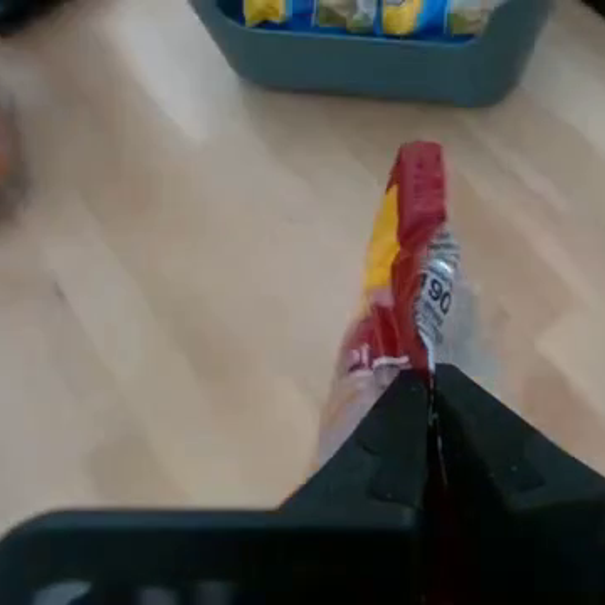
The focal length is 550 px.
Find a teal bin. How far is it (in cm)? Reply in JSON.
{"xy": [464, 74], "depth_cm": 38.1}
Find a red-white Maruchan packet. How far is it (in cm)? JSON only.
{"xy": [412, 328], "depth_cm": 11.2}
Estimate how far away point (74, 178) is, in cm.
43.1
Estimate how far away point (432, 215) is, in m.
0.13
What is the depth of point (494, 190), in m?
0.39
